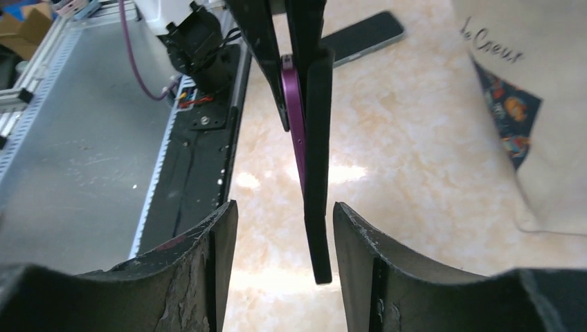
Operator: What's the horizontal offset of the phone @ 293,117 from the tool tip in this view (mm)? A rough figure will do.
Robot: Right: 4 millimetres.
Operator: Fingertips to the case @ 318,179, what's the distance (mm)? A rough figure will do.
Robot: 26 millimetres.
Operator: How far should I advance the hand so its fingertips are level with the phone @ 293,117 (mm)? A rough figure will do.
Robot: 34 millimetres.
